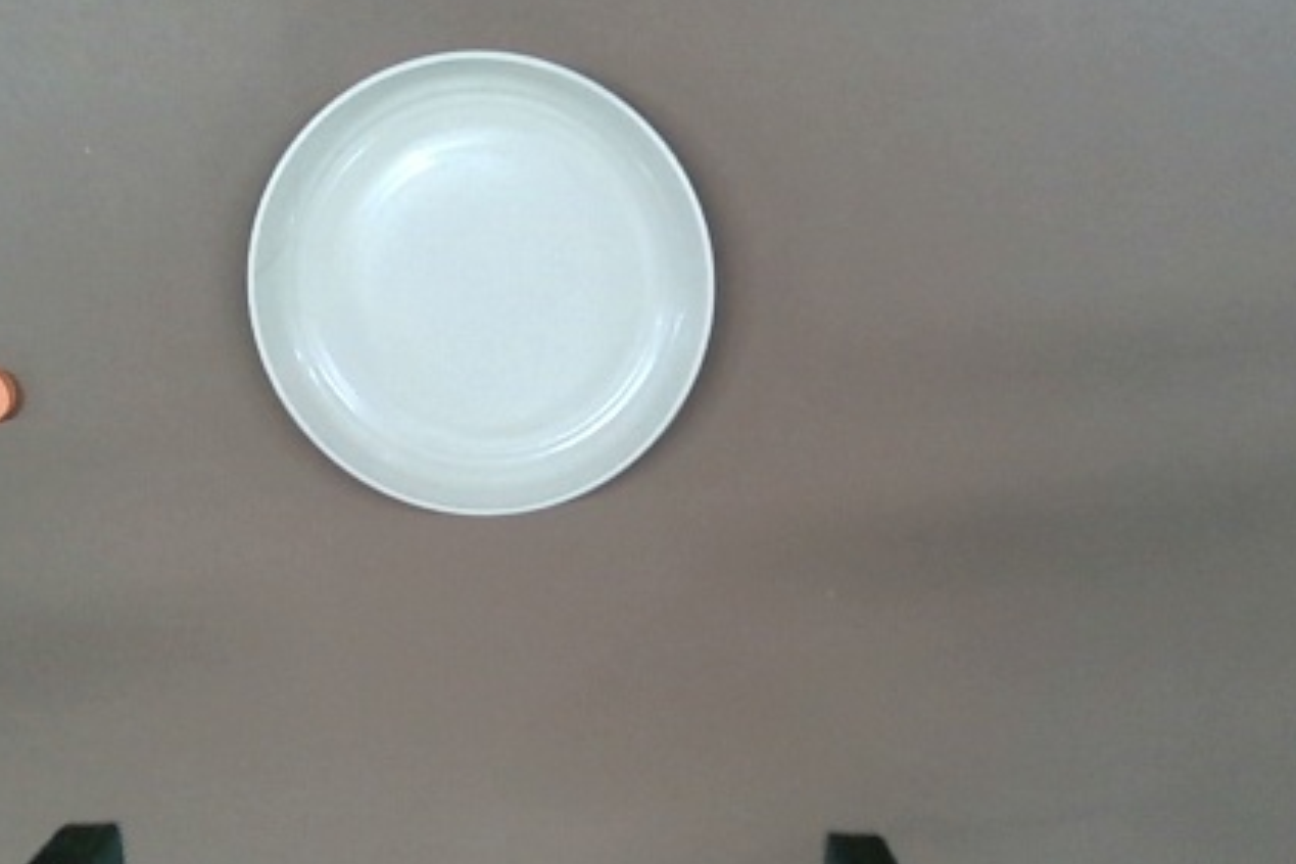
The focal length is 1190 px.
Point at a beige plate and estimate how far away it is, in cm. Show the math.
Location: (482, 283)
Opposite edges: (249, 284), (715, 284)
Apparent span = 715 - 249 = 466 px
True span ≈ 19.8 cm
Distance from the camera = focal length · true span / apparent span = 1190 · 19.8 / 466 = 50.6 cm
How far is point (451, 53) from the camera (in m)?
0.501
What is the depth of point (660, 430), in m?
0.515
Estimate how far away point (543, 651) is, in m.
0.563
